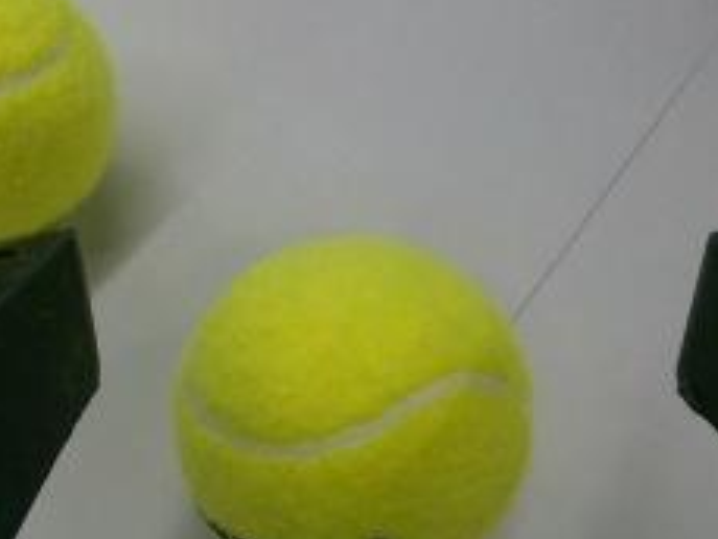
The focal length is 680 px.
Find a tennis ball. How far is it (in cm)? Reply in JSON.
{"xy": [352, 393], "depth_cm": 10.0}
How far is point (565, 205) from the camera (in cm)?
19.3
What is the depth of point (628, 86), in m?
0.214
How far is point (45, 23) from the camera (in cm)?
13.9
